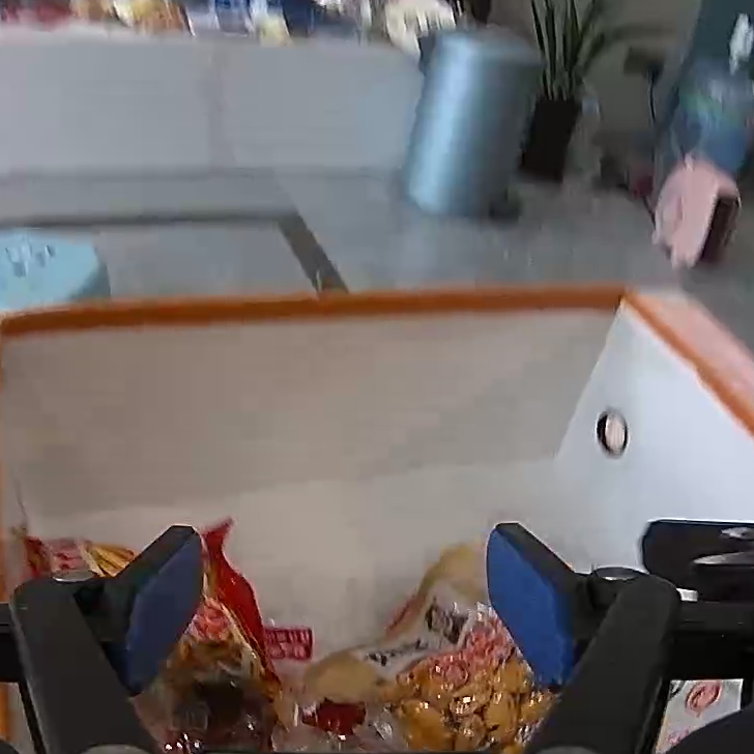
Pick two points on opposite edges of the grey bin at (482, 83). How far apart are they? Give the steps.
Real size ≈ 23.9 cm
Edge pixels: (416, 114), (525, 130)
Size in the image = √((525 − 416)² + (130 − 114)²) = 110 px
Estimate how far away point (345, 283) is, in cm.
137.4
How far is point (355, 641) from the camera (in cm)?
30.9
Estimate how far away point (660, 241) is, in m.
1.795
